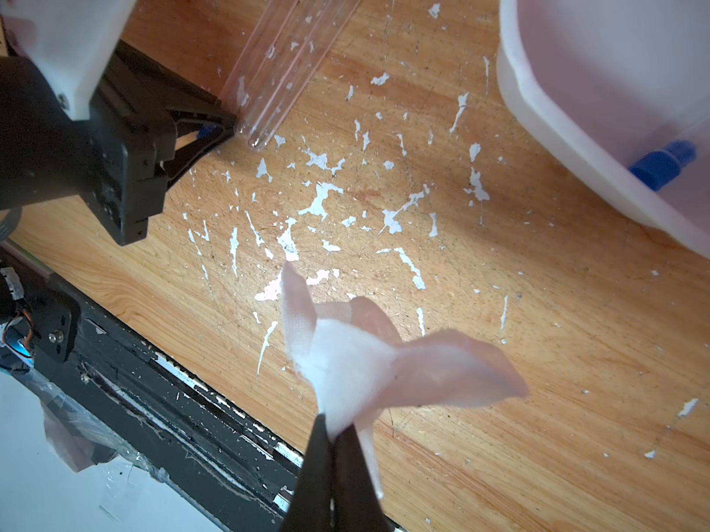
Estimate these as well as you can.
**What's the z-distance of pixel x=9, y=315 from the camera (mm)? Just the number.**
297

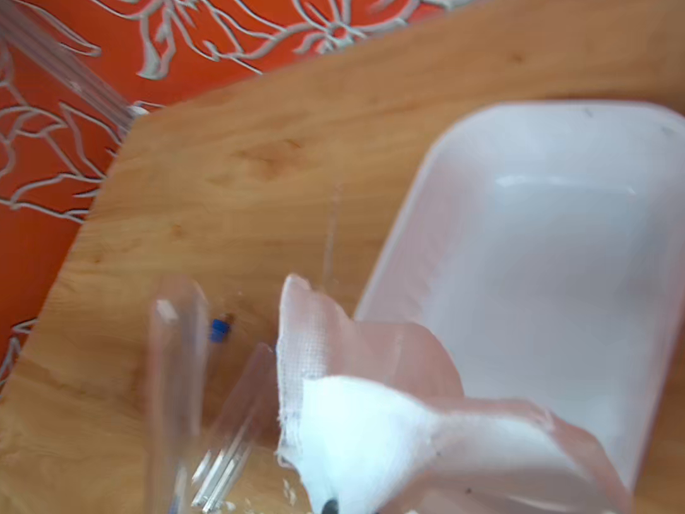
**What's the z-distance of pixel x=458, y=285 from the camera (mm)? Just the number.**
323

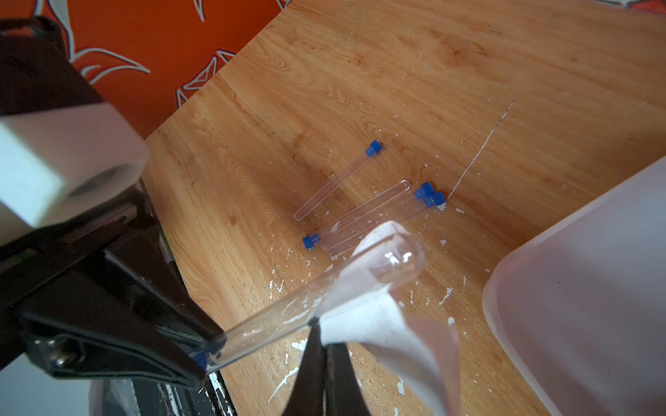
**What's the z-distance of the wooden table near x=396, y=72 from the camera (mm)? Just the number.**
397

